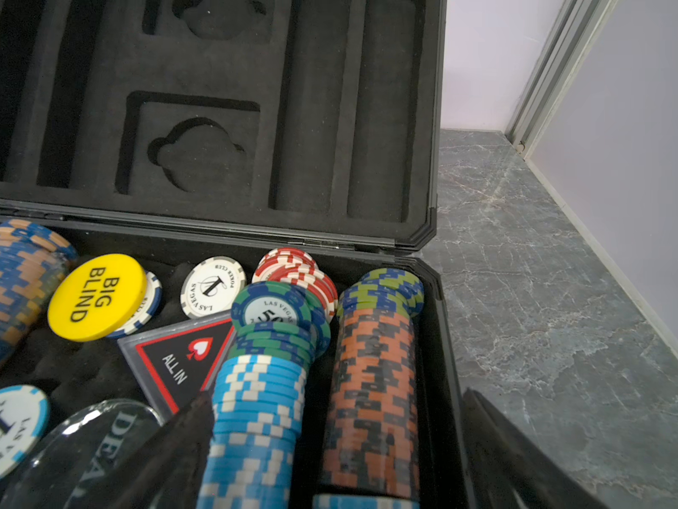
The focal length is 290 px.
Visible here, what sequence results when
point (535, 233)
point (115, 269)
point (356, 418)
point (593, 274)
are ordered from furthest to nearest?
point (535, 233) > point (593, 274) > point (115, 269) > point (356, 418)

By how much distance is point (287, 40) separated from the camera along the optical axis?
190 millimetres

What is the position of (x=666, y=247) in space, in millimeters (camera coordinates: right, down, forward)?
(290, -6, 257)

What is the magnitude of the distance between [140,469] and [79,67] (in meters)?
0.260

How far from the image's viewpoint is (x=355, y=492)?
0.089 m

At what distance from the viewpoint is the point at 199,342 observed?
0.148 m

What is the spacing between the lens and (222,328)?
153mm

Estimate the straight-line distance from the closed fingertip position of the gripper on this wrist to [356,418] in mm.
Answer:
11

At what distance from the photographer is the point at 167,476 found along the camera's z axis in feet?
0.247

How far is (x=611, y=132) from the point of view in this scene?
0.307m

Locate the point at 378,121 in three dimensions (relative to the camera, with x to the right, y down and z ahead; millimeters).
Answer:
(28, -87, 200)

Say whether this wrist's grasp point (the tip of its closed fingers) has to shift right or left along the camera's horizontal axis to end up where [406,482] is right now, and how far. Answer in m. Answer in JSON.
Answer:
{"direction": "right", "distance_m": 0.022}

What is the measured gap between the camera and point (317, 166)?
19.3cm

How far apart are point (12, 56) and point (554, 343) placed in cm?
42.7

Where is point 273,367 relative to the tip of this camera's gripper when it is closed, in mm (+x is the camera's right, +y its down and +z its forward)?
(-26, -5, 22)

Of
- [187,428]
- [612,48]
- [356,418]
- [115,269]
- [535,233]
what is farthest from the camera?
[612,48]

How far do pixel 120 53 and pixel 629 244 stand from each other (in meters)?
0.461

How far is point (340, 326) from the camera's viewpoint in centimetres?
14.3

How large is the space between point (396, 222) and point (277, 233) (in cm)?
7.9

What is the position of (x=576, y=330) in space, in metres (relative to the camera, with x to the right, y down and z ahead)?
(0.169, 0.050, 0.207)

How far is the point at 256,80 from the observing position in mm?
186

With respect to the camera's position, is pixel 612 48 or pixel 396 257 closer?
pixel 396 257

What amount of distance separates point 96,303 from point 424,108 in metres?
0.228

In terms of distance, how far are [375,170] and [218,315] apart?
0.131 metres

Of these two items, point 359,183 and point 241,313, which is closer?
point 241,313

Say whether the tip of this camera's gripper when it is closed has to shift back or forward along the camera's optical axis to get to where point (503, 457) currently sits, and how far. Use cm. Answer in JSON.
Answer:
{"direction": "back", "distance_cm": 2.7}
